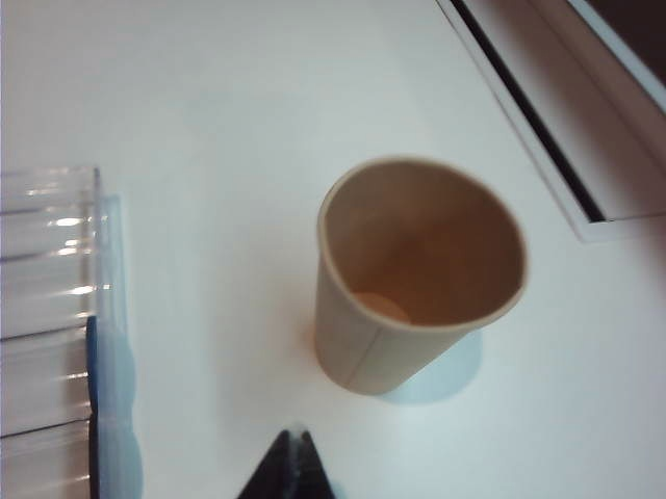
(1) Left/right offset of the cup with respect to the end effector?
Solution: right 4.5 cm
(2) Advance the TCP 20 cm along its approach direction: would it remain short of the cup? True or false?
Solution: false
